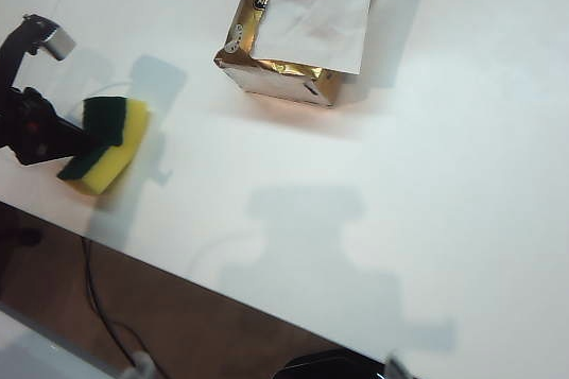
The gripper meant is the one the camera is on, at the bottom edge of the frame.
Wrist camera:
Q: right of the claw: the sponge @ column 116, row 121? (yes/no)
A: no
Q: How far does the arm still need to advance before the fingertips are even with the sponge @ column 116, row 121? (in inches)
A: 14.9 inches more.
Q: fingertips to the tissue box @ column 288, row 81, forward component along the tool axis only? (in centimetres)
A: That'd be 30.2 centimetres.
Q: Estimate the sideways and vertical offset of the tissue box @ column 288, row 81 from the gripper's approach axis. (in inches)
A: The gripper should go 0.8 inches to the left and 2.1 inches down.
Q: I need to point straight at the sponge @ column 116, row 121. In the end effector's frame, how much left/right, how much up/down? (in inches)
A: To center the sponge @ column 116, row 121 on the tool axis, the gripper moves 7.9 inches to the left and 5.0 inches down.
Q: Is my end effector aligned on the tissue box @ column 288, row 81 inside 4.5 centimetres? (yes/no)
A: no
